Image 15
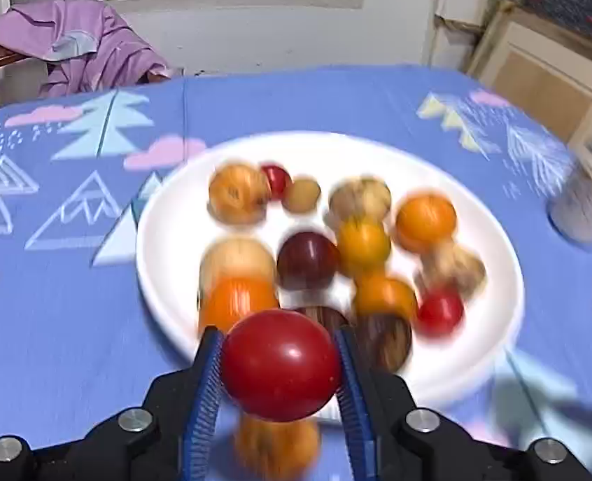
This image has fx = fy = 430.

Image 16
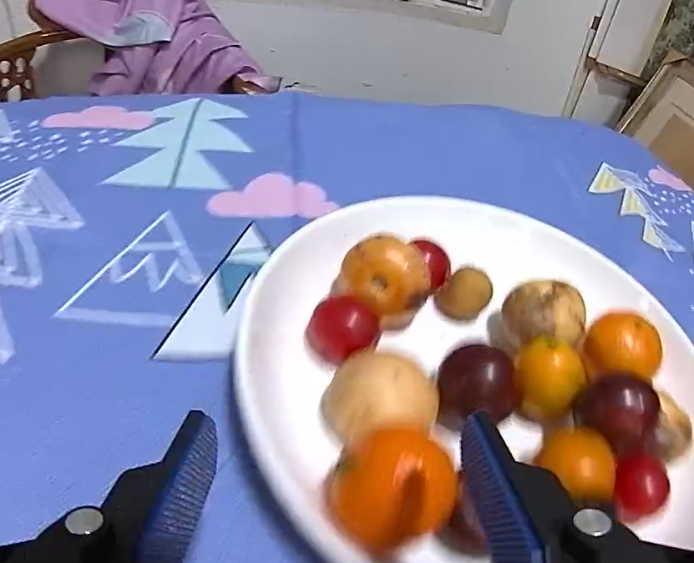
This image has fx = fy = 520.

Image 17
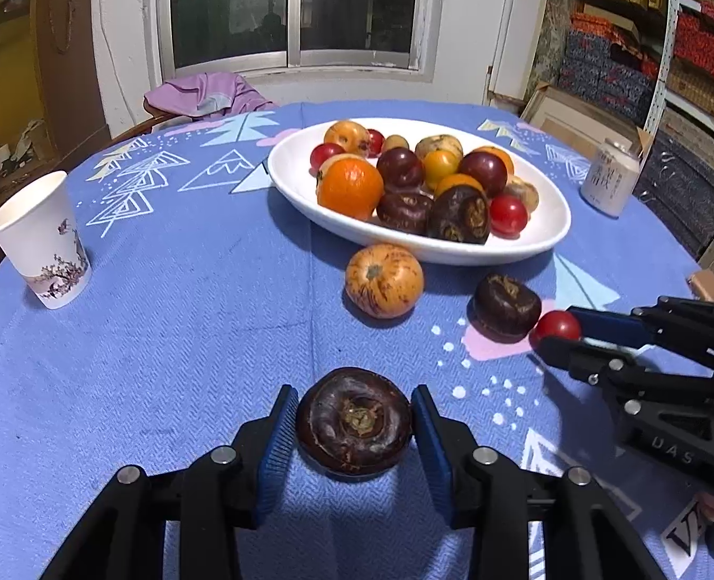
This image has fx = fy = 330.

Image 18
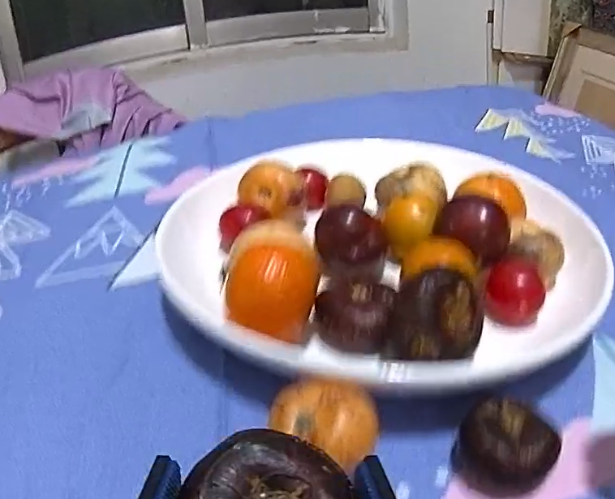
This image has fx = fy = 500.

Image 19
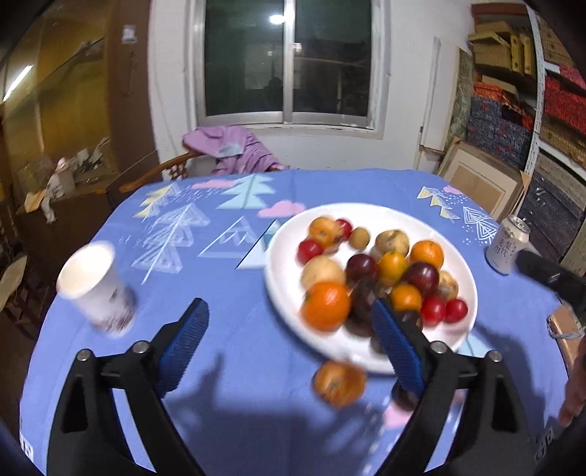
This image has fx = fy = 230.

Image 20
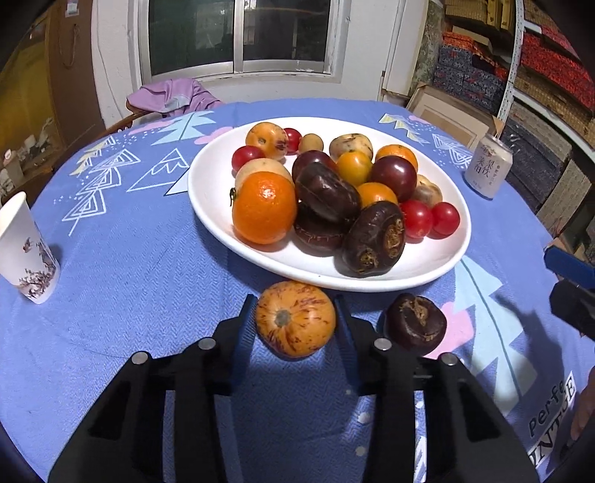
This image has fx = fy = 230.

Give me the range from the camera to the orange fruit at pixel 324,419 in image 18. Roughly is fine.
The range from the camera to the orange fruit at pixel 324,419 in image 18 is 162 millimetres.
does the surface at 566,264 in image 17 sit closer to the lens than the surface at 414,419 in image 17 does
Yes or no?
no
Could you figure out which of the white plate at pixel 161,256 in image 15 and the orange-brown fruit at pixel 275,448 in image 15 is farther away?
Between the orange-brown fruit at pixel 275,448 in image 15 and the white plate at pixel 161,256 in image 15, the one that lies farther from the camera is the white plate.
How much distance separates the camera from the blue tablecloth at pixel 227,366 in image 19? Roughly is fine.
The z-distance from the camera to the blue tablecloth at pixel 227,366 in image 19 is 173 millimetres.
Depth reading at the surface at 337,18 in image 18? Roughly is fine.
Seen from the camera, the surface at 337,18 in image 18 lies at a depth of 1406 millimetres.
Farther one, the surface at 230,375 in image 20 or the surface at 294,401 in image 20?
When the surface at 230,375 in image 20 and the surface at 294,401 in image 20 are compared by camera distance, the farther is the surface at 294,401 in image 20.
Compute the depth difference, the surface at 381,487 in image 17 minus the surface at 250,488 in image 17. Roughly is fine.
Behind the surface at 250,488 in image 17, at a greater camera distance, sits the surface at 381,487 in image 17, by 49 millimetres.
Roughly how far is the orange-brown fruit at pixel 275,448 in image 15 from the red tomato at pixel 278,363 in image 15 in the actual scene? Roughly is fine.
The actual distance between the orange-brown fruit at pixel 275,448 in image 15 and the red tomato at pixel 278,363 in image 15 is close to 96 millimetres.
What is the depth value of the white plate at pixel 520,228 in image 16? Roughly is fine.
Looking through the camera, the white plate at pixel 520,228 in image 16 is about 316 millimetres away.
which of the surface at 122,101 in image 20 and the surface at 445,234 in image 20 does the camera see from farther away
Seen from the camera, of the surface at 122,101 in image 20 and the surface at 445,234 in image 20 the further one is the surface at 122,101 in image 20.
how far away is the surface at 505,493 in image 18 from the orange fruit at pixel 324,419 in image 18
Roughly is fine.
The actual distance between the orange fruit at pixel 324,419 in image 18 and the surface at 505,493 in image 18 is close to 78 millimetres.
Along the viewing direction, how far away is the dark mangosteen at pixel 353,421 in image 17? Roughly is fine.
Relative to the camera, the dark mangosteen at pixel 353,421 in image 17 sits at a depth of 106 millimetres.
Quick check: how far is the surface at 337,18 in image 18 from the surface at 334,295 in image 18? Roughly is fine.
The real-world distance between the surface at 337,18 in image 18 and the surface at 334,295 in image 18 is approximately 1393 millimetres.
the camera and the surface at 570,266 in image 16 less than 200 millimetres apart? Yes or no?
no
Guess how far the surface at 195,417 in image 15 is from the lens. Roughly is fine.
Relative to the camera, the surface at 195,417 in image 15 sits at a depth of 80 millimetres.
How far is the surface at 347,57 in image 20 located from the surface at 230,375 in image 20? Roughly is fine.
Going straight from the surface at 347,57 in image 20 to the surface at 230,375 in image 20 covers 1473 millimetres.
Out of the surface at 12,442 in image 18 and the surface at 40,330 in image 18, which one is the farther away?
Of the surface at 12,442 in image 18 and the surface at 40,330 in image 18, the more remote from the camera is the surface at 40,330 in image 18.
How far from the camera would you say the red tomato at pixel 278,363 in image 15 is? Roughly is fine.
The distance between the lens and the red tomato at pixel 278,363 in image 15 is 100 millimetres.
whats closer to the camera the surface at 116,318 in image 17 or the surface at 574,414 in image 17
The surface at 116,318 in image 17 and the surface at 574,414 in image 17 differ in depth, and the closer of them is the surface at 574,414 in image 17.
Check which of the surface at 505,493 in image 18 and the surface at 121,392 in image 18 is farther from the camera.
Looking at the surface at 505,493 in image 18 and the surface at 121,392 in image 18, the one further back is the surface at 121,392 in image 18.
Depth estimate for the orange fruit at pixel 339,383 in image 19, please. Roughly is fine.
The orange fruit at pixel 339,383 in image 19 has a depth from the camera of 138 millimetres.
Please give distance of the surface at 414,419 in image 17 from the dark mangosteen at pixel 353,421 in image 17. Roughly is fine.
As the crow flies, the surface at 414,419 in image 17 to the dark mangosteen at pixel 353,421 in image 17 is 22 millimetres.
